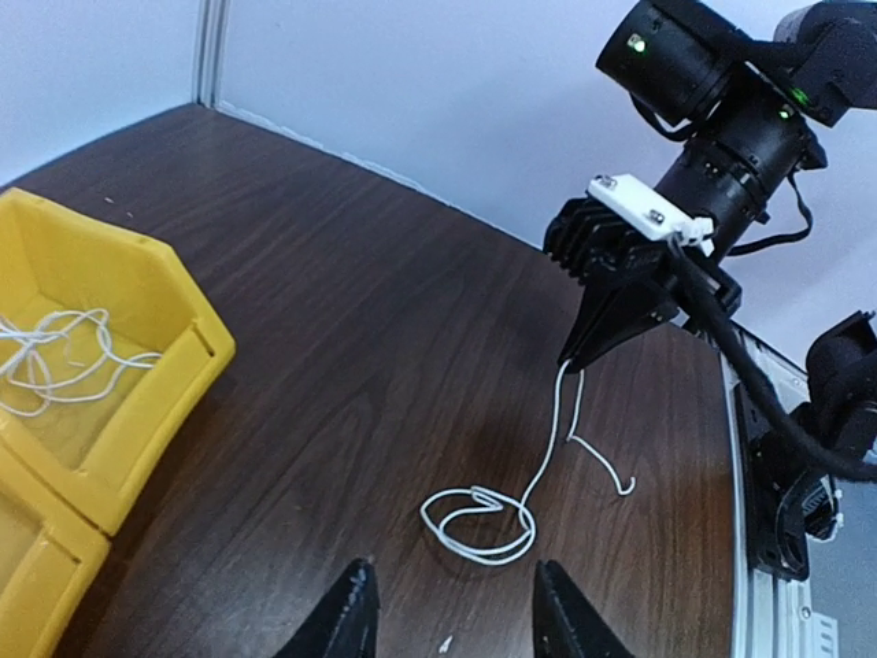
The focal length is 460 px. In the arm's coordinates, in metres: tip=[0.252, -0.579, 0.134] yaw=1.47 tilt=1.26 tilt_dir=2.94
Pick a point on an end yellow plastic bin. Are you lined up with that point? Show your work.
End yellow plastic bin: pixel (96, 451)
Going straight down, the gripper lands at: (374, 651)
Error right in the image ~ -0.131 m
Error up in the image ~ 0.043 m
Image right, in the arm's axes = (cos(yaw), sin(yaw)) = (cos(1.47), sin(1.47)) = (0.101, 0.995)
Image up, in the arm's axes = (-sin(yaw), cos(yaw)) = (-0.995, 0.101)
Move = error right * image right + error up * image up = -0.131 * (0.101, 0.995) + 0.043 * (-0.995, 0.101) = (-0.056, -0.126) m
Target = tip + move = (0.252, -0.579) + (-0.056, -0.126) = (0.196, -0.705) m
Length of the move = sqrt((-0.056)**2 + (-0.126)**2) = 0.138 m
Lined up (within 0.02 m)? 0.138 >= 0.02, so no
